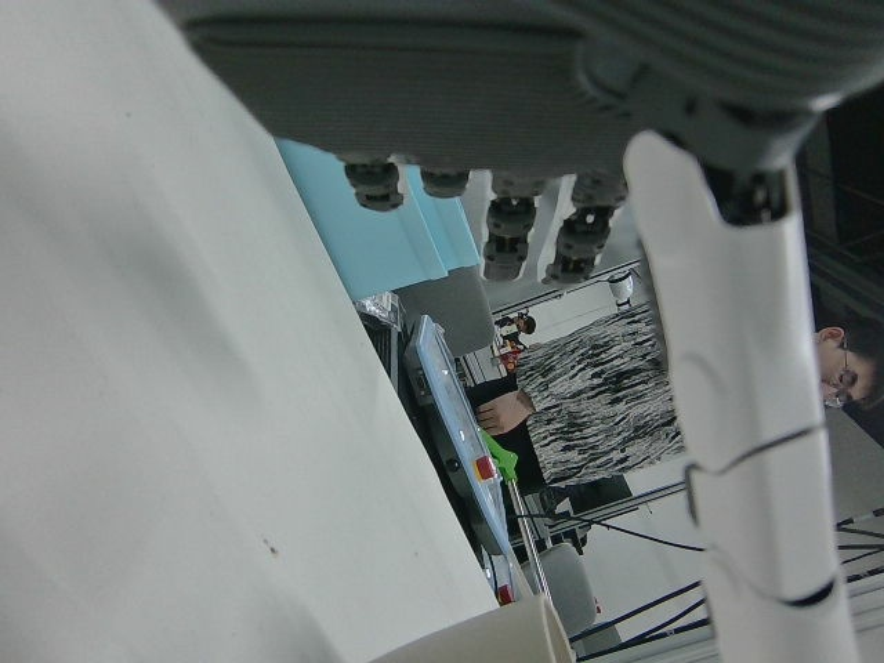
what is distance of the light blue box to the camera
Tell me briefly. Measured from the camera, the light blue box is 55 centimeters away.
